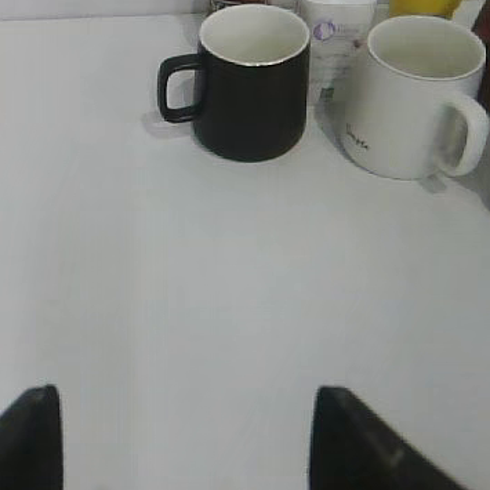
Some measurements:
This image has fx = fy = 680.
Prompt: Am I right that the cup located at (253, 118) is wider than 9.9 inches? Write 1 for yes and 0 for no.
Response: 0

